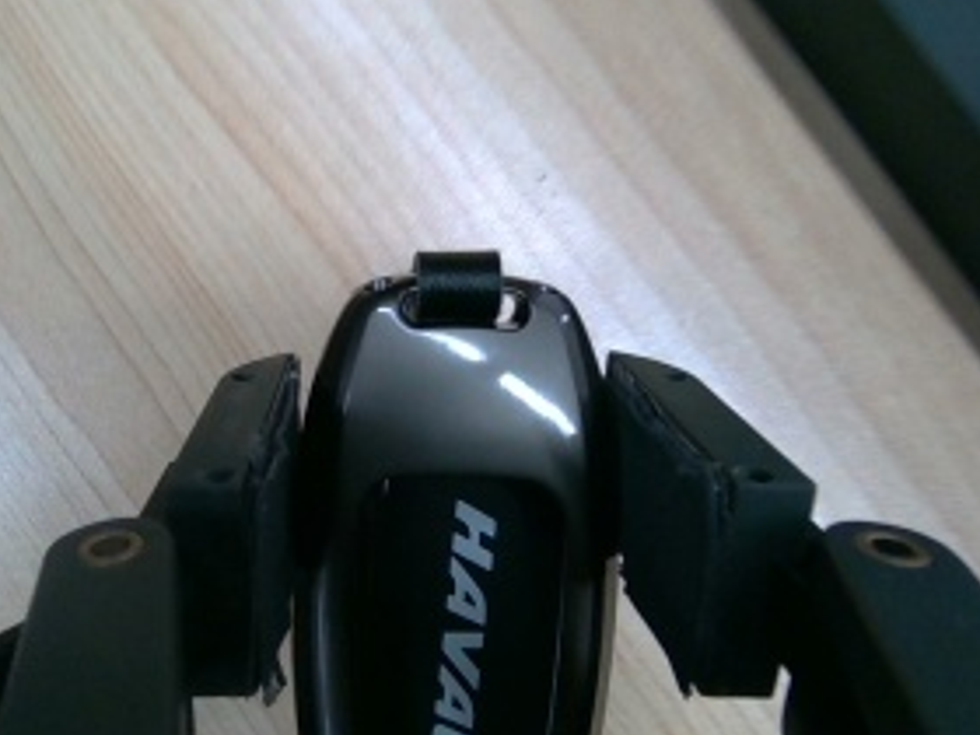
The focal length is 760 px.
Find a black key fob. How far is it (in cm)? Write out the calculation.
Location: (453, 537)
Opposite edges: (299, 523), (607, 523)
Size in pixels = 607 - 299 = 308 px
Actual size ~ 3.3 cm
Depth = focal length * actual size / size in pixels = 760 * 3.3 / 308 = 8.1 cm
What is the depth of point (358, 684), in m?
0.08
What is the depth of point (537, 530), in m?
0.08
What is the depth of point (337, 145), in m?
0.17
